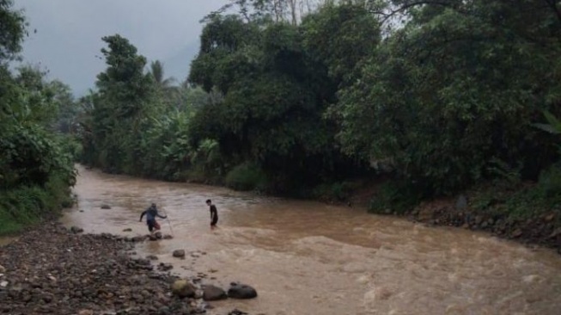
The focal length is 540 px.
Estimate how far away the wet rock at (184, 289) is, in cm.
881.2
